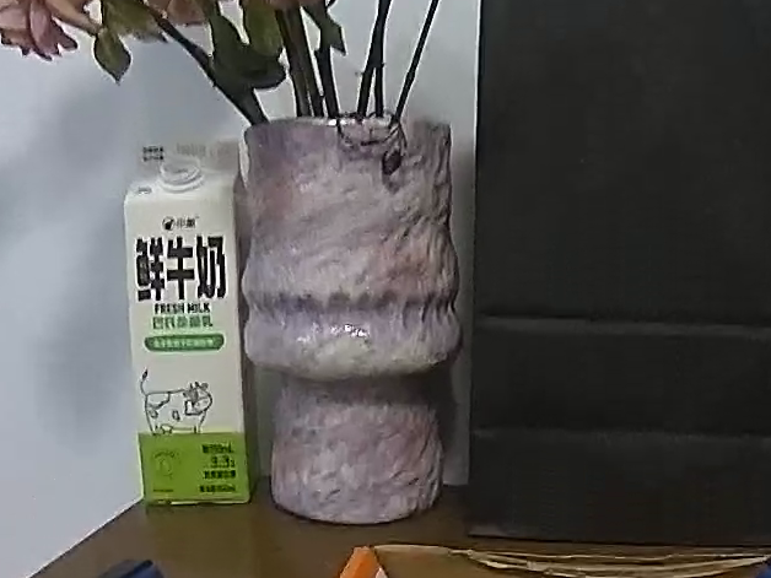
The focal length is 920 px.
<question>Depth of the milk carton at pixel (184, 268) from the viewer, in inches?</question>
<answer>Roughly 22 in from the viewpoint.</answer>
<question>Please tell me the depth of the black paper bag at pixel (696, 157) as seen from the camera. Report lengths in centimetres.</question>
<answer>About 50 cm.</answer>
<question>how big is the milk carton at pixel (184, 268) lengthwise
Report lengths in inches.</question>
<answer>9 in end to end.</answer>
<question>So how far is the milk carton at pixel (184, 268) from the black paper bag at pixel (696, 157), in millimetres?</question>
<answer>Looks like 322 mm.</answer>
